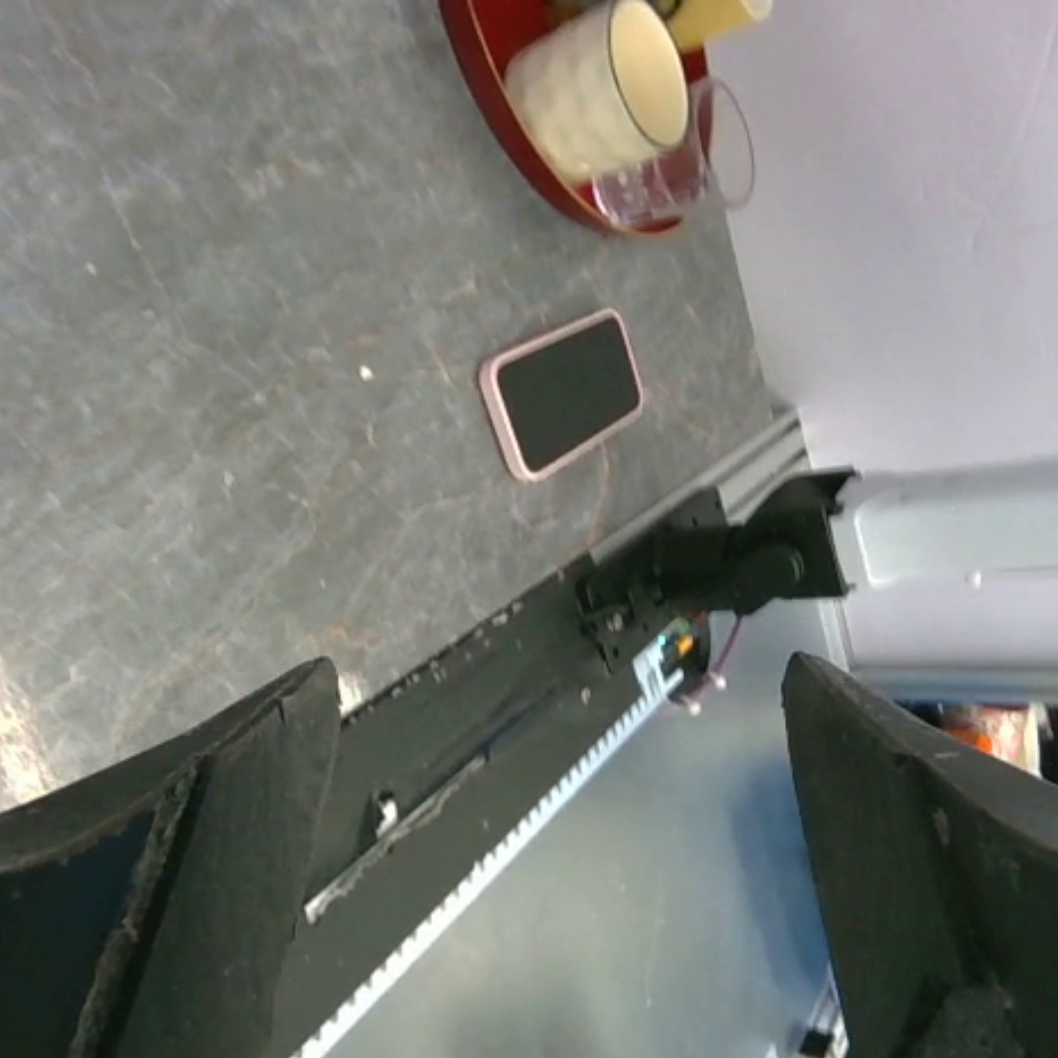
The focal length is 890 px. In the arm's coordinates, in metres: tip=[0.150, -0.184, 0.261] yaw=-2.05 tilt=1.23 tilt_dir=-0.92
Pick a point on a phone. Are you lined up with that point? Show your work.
Phone: at (564, 387)
Spot straight below the gripper: (2, 666)
Gap right in the image ≈ 0.305 m
Gap up in the image ≈ 0.177 m
Image right, in the arm's axes = (cos(yaw), sin(yaw)) = (cos(-2.05), sin(-2.05)) = (-0.461, -0.887)
Image up, in the arm's axes = (-sin(yaw), cos(yaw)) = (0.887, -0.461)
Move = gap right × image right + gap up × image up = 0.305 × (-0.461, -0.887) + 0.177 × (0.887, -0.461) = (0.016, -0.352) m
New position = tip + move = (0.150, -0.184) + (0.016, -0.352) = (0.166, -0.536) m
Length of the move = √(0.016² + (-0.352)²) = 0.352 m
Lined up (within 0.02 m)? 0.352 ≥ 0.02, so no
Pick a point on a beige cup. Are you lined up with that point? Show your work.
Beige cup: at (598, 89)
Spot straight below the gripper: (2, 666)
Gap right in the image ≈ 0.247 m
Gap up in the image ≈ 0.322 m
Image right, in the arm's axes = (cos(yaw), sin(yaw)) = (cos(-2.05), sin(-2.05)) = (-0.461, -0.887)
Image up, in the arm's axes = (-sin(yaw), cos(yaw)) = (0.887, -0.461)
Move = gap right × image right + gap up × image up = 0.247 × (-0.461, -0.887) + 0.322 × (0.887, -0.461) = (0.172, -0.368) m
New position = tip + move = (0.150, -0.184) + (0.172, -0.368) = (0.322, -0.552) m
Length of the move = √(0.172² + (-0.368)²) = 0.406 m
Lined up (within 0.02 m)? 0.406 ≥ 0.02, so no
